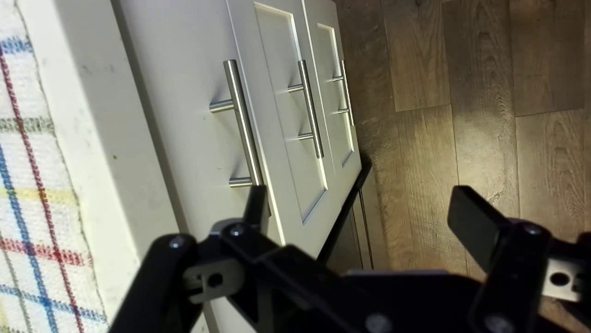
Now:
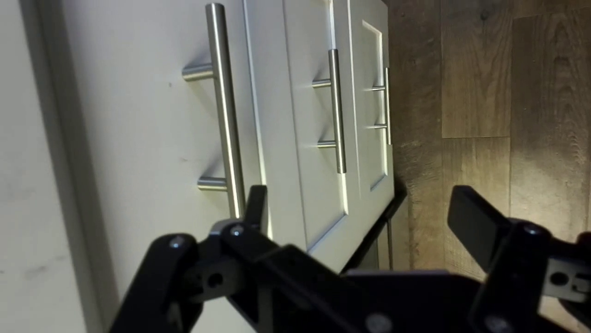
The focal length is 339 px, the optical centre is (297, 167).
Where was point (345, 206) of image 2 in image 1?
[324, 183]
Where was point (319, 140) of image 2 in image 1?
[299, 134]
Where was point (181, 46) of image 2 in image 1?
[205, 88]
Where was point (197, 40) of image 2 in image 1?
[213, 80]
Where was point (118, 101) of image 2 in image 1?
[180, 138]
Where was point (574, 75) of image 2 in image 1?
[495, 46]
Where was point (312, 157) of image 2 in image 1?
[295, 148]
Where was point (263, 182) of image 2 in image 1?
[266, 175]
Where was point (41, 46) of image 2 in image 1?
[143, 114]
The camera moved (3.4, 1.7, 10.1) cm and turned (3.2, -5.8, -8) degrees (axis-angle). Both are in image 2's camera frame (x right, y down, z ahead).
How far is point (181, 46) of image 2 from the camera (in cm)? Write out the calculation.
Match in image 1: (205, 88)
Lens distortion: small
With the camera's turn undone = (205, 88) rotated by (-3.2, 5.8, 8) degrees = (252, 100)
Disparity in x = 252 − 181 = 71 px
Pixels from centre = 252 − 297 = -45 px
Depth = (focal length × move right − pixels from centre × move ahead) ÷ disparity = (339 × 3.4 − (-45) × 10.1) ÷ 71 = (1152.6 − (-454.5)) ÷ 71 = 1607.1 ÷ 71 = 22.6 cm
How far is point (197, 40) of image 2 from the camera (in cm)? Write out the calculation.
Match in image 1: (213, 80)
Lens distortion: small
With the camera's turn undone = (213, 80) rotated by (-3.2, 5.8, 8) degrees = (261, 93)
Disparity in x = 261 − 197 = 64 px
Pixels from centre = 261 − 297 = -36 px
Depth = (focal length × move right − pixels from centre × move ahead) ÷ disparity = (339 × 3.4 − (-36) × 10.1) ÷ 64 = (1152.6 − (-363.6)) ÷ 64 = 1516.2 ÷ 64 = 23.7 cm
